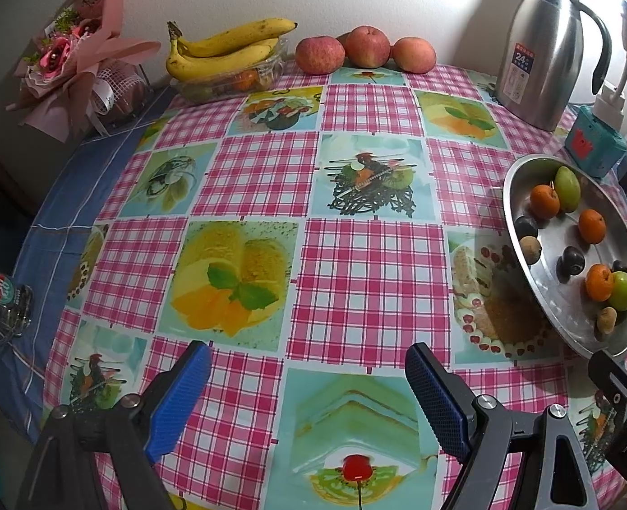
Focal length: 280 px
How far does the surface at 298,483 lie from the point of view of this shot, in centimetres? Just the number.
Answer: 14.0
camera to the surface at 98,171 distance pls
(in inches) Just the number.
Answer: 14.0
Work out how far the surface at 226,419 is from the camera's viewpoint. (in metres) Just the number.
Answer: 0.169
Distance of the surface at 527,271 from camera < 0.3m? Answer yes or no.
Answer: yes
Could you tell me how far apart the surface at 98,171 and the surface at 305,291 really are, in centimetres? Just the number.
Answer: 42.6
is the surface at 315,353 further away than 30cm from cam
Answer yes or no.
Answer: no
